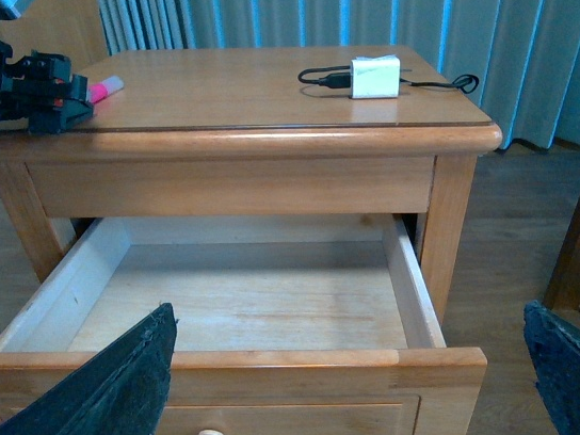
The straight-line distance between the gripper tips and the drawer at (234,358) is 191 millimeters.
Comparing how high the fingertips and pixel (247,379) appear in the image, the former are higher.
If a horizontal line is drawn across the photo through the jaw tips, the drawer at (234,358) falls below it.
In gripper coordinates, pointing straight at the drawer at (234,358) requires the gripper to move down.
